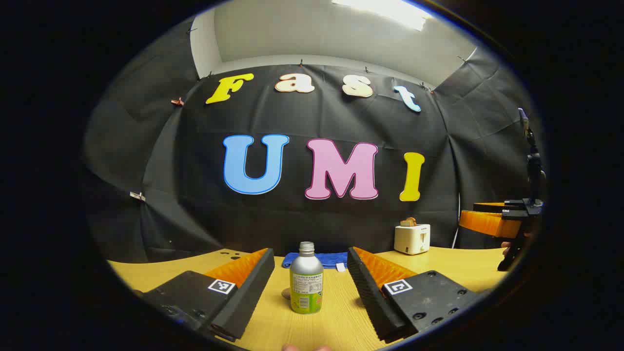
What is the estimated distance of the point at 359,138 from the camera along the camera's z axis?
2.410 ft

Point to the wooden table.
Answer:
(453, 265)

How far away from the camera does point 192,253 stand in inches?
22.60

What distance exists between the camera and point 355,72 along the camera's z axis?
85.9cm

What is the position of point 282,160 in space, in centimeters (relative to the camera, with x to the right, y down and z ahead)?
(-13.2, -9.3, 68.3)

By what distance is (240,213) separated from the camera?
652mm

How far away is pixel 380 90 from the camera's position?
2.761 ft

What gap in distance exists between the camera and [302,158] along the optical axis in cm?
68.8

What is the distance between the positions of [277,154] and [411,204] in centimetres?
73.7

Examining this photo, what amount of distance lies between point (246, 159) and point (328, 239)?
0.56 m

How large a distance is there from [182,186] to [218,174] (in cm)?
28.3

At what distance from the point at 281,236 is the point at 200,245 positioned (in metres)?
0.49

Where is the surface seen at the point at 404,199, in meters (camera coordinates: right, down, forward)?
(0.474, 0.124, 0.699)

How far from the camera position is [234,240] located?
642 mm

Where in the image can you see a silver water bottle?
(306, 280)

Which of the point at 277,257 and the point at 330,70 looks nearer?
the point at 277,257

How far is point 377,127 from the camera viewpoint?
75.1cm
